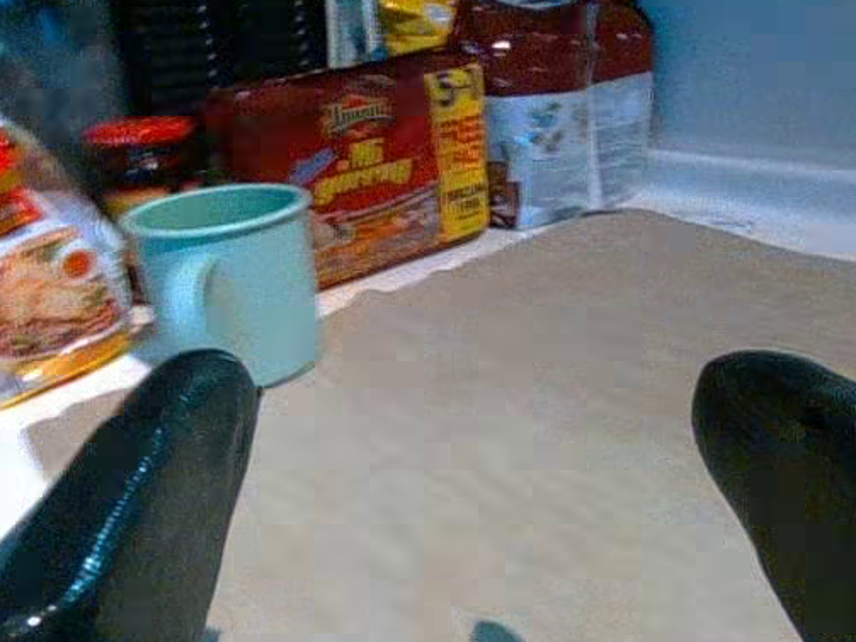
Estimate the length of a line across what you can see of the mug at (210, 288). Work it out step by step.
True span ~ 7.5 cm
Endpoints: (146, 294), (314, 280)
Span in pixels = sqrt((314 - 146)**2 + (294 - 280)**2) = 169 px
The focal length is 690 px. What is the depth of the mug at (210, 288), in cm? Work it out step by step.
Depth = focal length * true span / span in pixels = 690 * 7.5 / 169 = 30.6 cm
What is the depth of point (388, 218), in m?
0.446
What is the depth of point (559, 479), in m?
0.250
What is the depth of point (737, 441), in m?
0.091
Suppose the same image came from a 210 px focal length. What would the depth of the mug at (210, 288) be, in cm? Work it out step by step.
Depth = focal length * true span / span in pixels = 210 * 7.5 / 169 = 9.3 cm
